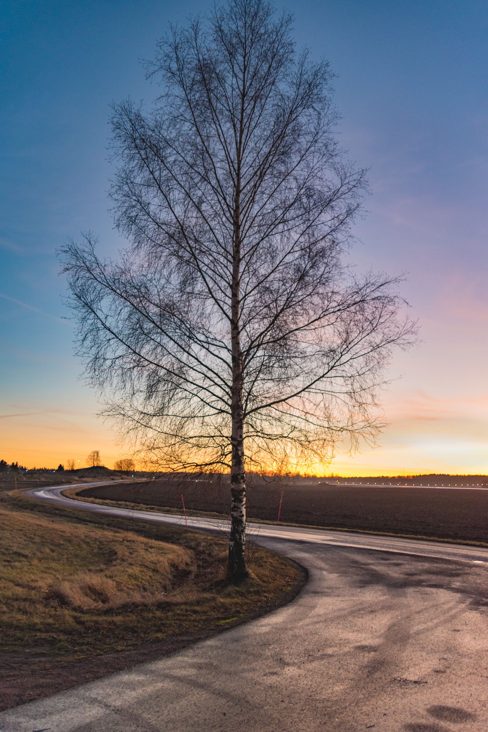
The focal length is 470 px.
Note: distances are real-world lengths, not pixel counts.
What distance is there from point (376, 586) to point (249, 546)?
5.01 metres

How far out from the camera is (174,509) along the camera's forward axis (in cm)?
3291

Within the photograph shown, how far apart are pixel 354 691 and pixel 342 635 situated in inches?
73.2

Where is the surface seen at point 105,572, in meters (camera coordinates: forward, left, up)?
(11.76, 3.48, -5.21)

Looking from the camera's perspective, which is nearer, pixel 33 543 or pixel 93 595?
pixel 93 595

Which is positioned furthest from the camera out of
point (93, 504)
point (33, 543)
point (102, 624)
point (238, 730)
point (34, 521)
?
point (93, 504)

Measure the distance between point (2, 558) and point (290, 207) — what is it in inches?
444

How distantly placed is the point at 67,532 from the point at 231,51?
1568cm

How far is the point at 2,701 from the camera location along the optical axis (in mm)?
4422

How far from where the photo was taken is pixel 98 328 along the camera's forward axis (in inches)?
377

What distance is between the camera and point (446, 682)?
15.7 feet

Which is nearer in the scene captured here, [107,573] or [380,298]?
[380,298]

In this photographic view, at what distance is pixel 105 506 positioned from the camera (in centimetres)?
3272

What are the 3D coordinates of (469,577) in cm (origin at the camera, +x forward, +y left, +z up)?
(1037, -502, -470)

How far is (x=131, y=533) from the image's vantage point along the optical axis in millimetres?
18422

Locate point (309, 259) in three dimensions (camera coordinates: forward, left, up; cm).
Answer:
(1002, -140, 228)

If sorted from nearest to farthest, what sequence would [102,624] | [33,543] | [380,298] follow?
[102,624], [380,298], [33,543]

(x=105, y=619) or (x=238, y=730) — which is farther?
(x=105, y=619)

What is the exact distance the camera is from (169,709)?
4164 mm

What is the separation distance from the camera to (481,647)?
5832 mm

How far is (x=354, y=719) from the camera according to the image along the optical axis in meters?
4.02

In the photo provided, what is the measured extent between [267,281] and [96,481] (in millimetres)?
75389

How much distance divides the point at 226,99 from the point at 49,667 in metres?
11.0
